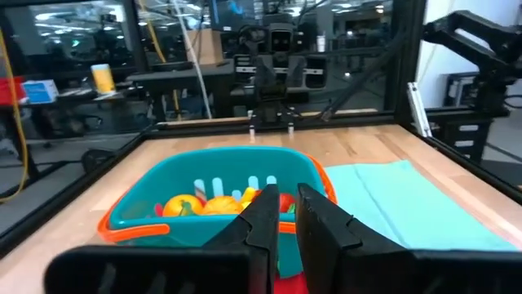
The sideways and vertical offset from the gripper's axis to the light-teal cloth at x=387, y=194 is 186 mm to the right and 155 mm down.
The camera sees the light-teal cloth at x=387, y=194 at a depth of 419 mm.
